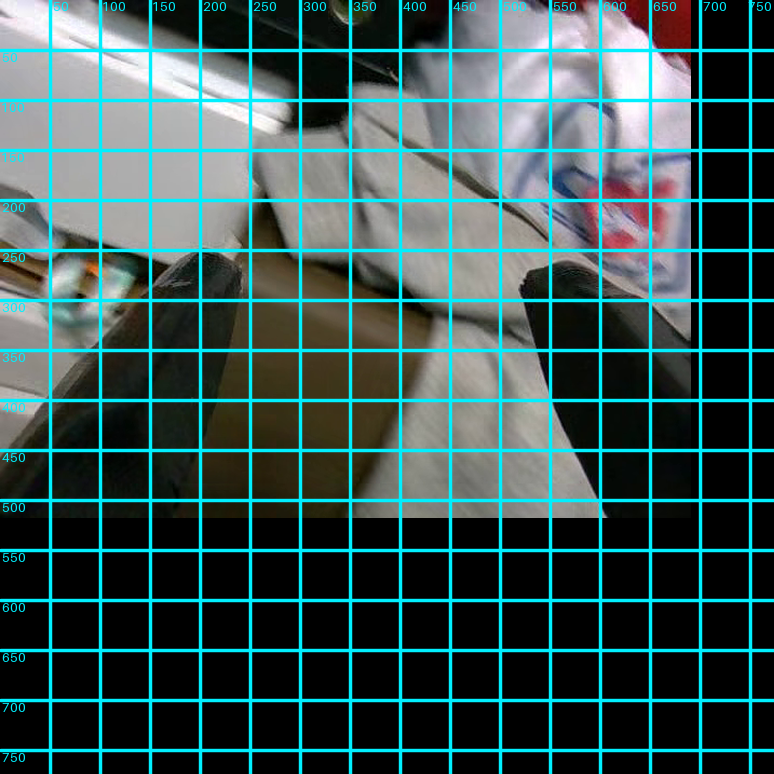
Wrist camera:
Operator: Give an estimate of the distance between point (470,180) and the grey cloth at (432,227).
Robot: About 6.6 cm
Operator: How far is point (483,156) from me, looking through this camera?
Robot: About 30.5 cm
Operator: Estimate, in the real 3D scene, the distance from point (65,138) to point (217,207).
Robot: About 11.8 cm
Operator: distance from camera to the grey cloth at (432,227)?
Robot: About 22.5 cm
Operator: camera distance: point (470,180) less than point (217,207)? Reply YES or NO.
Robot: YES
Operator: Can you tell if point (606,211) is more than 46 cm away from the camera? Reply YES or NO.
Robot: NO
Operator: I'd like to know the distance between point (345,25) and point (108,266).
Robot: About 31.8 cm
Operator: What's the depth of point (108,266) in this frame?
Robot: About 43.2 cm
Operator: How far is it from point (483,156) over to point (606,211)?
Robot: About 9.0 cm
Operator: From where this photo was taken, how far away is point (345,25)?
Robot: About 28.6 cm
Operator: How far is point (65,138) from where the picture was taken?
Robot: About 32.7 cm
